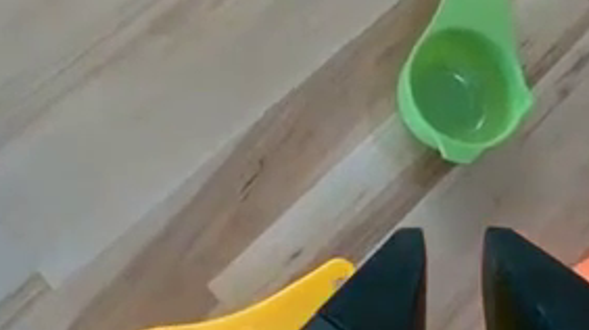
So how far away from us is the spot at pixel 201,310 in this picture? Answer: 331 mm
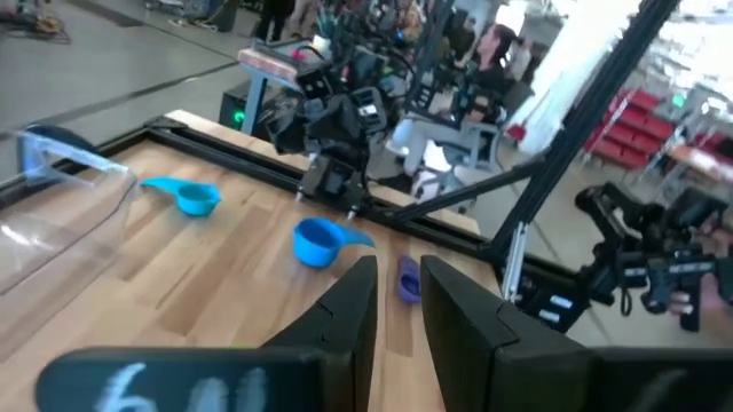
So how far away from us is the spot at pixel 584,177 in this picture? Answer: 4287 mm
